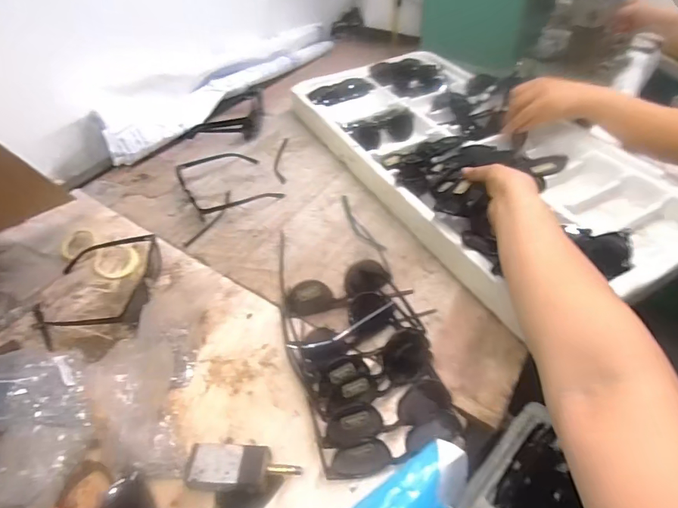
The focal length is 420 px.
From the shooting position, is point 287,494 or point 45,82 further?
point 45,82

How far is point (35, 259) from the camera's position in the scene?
25.24 inches

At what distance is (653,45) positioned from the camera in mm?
1139

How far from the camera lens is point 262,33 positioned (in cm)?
107.1

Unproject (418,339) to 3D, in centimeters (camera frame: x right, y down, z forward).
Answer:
(8.8, 9.5, 47.5)

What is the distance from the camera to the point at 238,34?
1.033 metres

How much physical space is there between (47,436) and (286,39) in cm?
104.0

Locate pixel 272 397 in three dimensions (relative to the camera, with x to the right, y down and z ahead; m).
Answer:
(-0.074, 0.158, 0.472)

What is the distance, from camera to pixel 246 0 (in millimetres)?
993

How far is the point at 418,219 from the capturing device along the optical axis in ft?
1.992

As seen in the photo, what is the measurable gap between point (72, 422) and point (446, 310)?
0.442 meters

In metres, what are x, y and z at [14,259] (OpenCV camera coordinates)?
(-0.479, 0.007, 0.624)

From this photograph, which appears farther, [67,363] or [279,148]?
[279,148]

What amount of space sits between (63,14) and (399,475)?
0.891 m

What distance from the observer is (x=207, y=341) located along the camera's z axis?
52.5 cm

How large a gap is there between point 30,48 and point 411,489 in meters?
0.878

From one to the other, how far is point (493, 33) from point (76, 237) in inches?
36.70

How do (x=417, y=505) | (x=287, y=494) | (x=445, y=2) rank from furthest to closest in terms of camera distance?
1. (x=445, y=2)
2. (x=287, y=494)
3. (x=417, y=505)

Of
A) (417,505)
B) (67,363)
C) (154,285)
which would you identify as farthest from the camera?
(154,285)

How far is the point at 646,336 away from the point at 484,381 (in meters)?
0.225

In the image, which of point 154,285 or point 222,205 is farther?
point 222,205

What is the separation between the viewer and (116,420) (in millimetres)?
425

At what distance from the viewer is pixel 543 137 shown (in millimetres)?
767
